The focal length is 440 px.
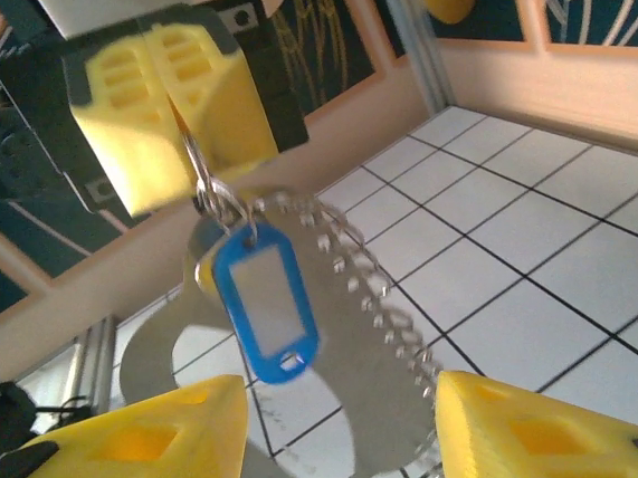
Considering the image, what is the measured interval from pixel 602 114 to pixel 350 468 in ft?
1.62

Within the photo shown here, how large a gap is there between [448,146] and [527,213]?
0.742 ft

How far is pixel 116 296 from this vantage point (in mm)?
786

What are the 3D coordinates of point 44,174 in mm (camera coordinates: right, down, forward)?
(-154, -36, 250)

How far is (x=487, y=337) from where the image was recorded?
15.82 inches

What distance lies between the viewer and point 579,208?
46.3 cm

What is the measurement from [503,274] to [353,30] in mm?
502

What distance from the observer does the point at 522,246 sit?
0.46 meters

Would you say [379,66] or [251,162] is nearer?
[251,162]

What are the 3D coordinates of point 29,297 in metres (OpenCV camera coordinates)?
(-0.481, 0.097, 0.742)

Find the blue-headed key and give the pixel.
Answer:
[263, 302]

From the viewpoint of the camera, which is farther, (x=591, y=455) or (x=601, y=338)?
(x=601, y=338)

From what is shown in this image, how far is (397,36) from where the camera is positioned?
0.76 metres

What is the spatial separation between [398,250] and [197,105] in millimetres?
463

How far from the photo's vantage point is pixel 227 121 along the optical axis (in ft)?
0.40

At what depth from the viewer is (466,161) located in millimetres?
633

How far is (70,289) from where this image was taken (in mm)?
757

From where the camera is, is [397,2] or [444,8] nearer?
[444,8]
